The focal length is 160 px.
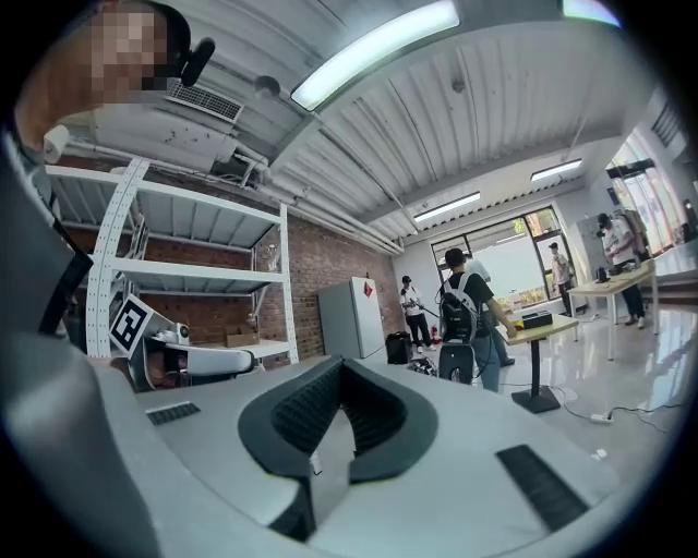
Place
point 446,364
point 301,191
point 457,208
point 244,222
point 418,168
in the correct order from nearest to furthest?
point 244,222 → point 446,364 → point 301,191 → point 418,168 → point 457,208

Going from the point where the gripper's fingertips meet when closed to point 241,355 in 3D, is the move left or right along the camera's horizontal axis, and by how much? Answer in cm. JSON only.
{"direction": "left", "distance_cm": 11.3}

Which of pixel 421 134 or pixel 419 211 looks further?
pixel 419 211

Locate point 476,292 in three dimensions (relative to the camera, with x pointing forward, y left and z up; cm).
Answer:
(111.0, -103.2, -11.3)

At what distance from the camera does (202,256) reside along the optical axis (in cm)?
112.0

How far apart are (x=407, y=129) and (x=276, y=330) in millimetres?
2546

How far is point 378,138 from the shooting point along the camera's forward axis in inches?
58.60

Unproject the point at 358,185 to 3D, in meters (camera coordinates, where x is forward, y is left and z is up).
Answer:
(2.222, -0.178, 1.356)

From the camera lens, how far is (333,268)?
2.450m

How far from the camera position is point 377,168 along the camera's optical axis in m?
1.932

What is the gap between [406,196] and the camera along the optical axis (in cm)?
249.0

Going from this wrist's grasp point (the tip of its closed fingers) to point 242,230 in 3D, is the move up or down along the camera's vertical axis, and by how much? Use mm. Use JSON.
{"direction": "up", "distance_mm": 416}

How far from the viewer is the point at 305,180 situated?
193.1cm

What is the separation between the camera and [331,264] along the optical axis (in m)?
2.438

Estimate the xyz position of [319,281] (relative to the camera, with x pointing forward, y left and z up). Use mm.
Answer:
(2155, 358, -44)

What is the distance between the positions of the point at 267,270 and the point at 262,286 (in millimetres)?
547

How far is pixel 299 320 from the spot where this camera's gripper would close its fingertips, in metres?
1.794

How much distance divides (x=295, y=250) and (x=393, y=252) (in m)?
2.916

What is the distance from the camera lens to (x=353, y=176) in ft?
6.634

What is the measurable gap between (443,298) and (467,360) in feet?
1.806

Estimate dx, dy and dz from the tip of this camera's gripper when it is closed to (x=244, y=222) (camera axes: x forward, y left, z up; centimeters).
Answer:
(91.6, 70.4, 44.4)

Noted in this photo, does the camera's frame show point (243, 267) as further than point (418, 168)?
No

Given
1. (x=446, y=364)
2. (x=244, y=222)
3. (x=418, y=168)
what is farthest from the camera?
(x=418, y=168)

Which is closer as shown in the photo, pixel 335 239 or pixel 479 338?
pixel 479 338

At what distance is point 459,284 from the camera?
47.74 inches

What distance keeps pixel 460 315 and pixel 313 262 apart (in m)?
1.761

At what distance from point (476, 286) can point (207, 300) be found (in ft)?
7.068
